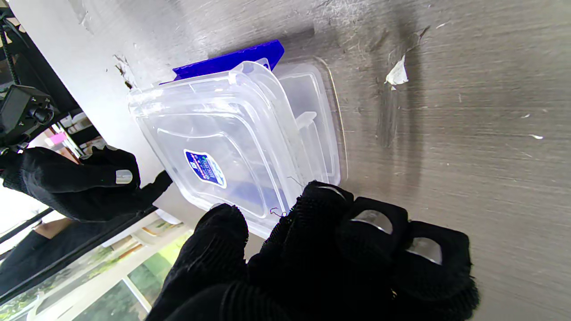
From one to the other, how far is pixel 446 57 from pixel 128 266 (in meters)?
0.873

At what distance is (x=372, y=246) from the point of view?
0.295 ft

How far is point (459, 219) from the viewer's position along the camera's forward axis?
18.0 cm

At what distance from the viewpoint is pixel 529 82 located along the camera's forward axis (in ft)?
0.375

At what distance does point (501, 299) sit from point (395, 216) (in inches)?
7.27

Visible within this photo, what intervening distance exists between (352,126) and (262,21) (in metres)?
0.107

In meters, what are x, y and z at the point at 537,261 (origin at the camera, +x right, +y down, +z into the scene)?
(0.174, 0.061, 0.160)

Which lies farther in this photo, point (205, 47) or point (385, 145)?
point (205, 47)

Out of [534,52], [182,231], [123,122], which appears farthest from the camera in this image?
[182,231]

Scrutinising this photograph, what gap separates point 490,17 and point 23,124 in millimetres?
368

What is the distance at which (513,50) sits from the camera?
0.111 meters

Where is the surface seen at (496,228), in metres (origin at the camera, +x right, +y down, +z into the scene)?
(0.149, 0.040, 0.165)

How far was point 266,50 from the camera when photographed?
163 millimetres

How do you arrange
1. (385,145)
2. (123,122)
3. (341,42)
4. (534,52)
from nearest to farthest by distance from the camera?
(534,52), (341,42), (385,145), (123,122)

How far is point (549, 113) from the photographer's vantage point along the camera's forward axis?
11.6 centimetres

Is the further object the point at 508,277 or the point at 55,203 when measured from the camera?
the point at 55,203

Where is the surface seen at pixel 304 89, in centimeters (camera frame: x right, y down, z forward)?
(2.0, -6.5, 19.8)

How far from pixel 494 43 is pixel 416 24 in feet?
0.122

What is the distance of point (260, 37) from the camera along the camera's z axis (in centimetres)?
19.7

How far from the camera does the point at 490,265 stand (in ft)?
0.607

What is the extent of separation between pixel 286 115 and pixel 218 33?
0.420ft

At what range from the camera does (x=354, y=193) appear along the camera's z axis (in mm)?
233
